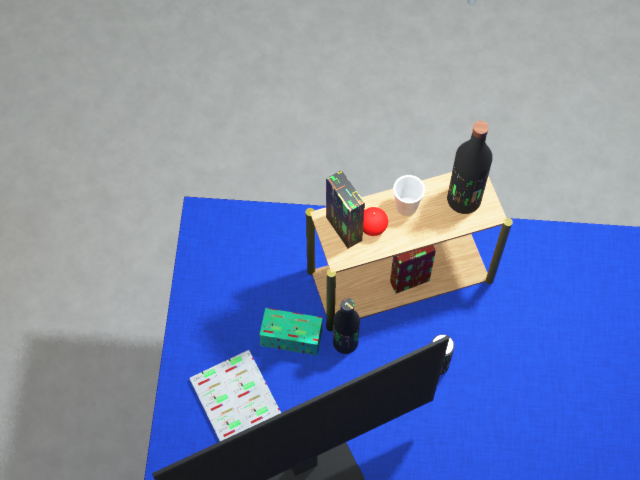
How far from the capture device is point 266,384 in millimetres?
2745

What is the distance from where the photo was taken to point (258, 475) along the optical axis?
2469mm

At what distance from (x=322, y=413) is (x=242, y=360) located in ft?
1.666

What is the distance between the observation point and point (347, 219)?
2445 mm

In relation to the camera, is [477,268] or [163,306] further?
[163,306]

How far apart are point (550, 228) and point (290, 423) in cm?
99.3

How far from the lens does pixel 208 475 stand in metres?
2.302

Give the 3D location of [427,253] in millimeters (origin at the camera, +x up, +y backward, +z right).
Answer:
(-31, -2704, 244)

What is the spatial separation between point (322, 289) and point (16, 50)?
1944 mm

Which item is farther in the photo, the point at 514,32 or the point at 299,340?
the point at 514,32

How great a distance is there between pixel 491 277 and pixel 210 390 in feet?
2.342

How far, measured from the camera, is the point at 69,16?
431.9cm

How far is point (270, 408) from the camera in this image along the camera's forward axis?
272.0 cm

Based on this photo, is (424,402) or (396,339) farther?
(396,339)

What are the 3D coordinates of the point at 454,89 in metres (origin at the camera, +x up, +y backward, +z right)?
(0.528, -4.182, 0.472)

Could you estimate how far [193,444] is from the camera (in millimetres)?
2697

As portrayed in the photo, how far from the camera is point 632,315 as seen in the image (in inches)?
111.56
